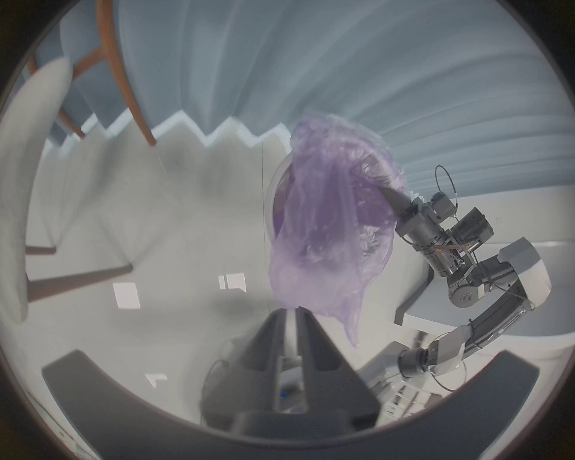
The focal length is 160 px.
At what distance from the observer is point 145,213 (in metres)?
0.39

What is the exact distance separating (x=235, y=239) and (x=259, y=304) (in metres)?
0.26

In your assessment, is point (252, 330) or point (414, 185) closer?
point (252, 330)

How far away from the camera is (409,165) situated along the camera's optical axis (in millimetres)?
786

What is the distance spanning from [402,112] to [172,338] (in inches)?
44.59

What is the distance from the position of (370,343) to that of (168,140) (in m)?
1.66

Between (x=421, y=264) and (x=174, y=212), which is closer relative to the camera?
(x=174, y=212)

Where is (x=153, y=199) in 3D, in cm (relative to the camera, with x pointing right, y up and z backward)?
(-43.2, 10.0, -39.8)

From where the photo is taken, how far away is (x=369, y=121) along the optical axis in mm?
490

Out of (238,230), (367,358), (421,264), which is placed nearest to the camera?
(238,230)

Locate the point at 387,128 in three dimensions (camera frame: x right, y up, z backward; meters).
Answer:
(0.384, 0.392, -0.462)

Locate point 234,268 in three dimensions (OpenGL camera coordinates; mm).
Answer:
(-184, -133, -524)

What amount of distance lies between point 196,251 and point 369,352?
1.39 meters

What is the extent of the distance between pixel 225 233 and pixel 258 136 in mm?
383

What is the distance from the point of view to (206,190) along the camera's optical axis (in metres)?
0.49

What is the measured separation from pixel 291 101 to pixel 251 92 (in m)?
0.12

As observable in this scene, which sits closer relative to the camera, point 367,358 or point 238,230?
point 238,230

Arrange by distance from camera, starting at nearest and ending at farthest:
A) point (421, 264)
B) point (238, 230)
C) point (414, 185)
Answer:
point (238, 230), point (414, 185), point (421, 264)

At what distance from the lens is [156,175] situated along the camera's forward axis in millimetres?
401

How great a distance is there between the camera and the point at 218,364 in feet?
1.50

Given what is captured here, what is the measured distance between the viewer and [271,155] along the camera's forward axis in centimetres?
60.8

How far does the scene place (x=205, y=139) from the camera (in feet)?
1.57

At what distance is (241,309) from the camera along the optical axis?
20.57 inches
